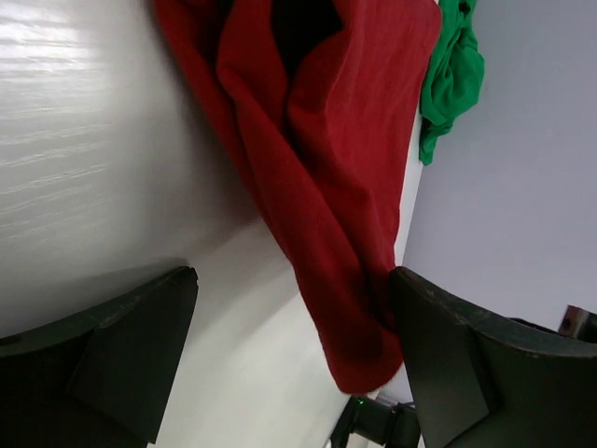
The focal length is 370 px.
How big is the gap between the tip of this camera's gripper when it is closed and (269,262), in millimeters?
62

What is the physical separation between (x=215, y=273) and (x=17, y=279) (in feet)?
0.27

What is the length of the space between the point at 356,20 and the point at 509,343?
10.6cm

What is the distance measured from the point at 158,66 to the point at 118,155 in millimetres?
30

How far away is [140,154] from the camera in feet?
0.37

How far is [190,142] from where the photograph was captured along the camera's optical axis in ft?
0.43

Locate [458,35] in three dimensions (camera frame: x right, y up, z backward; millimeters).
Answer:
(206, 253, -473)

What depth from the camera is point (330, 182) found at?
128 mm

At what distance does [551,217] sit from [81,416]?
77.7cm

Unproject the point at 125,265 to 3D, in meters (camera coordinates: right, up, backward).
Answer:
(-0.057, -0.012, -0.118)

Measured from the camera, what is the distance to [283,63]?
12.9 cm

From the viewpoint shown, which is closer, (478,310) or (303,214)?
(478,310)

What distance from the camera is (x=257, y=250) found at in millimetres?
195

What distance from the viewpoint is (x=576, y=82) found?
1.912 ft

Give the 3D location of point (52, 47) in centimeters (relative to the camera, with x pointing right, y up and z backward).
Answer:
(-5.7, 4.2, -8.3)

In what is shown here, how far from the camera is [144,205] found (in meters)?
0.12

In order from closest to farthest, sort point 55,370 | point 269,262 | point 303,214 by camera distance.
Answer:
1. point 55,370
2. point 303,214
3. point 269,262

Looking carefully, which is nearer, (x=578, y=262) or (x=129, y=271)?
(x=129, y=271)

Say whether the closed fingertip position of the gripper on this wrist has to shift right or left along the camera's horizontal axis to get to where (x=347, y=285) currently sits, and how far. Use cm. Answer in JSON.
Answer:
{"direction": "right", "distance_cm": 2.2}

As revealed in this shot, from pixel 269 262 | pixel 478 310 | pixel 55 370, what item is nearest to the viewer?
pixel 55 370

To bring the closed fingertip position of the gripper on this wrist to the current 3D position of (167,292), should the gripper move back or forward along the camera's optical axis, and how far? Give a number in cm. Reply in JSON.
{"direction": "back", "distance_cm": 2.6}

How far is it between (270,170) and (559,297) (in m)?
0.79

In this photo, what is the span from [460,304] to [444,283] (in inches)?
30.08

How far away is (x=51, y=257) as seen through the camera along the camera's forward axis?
95mm

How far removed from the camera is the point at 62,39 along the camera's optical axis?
0.08 metres

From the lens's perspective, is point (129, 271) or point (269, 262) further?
point (269, 262)

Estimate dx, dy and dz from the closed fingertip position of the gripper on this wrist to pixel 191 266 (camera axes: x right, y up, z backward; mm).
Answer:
(-39, 1, 1)
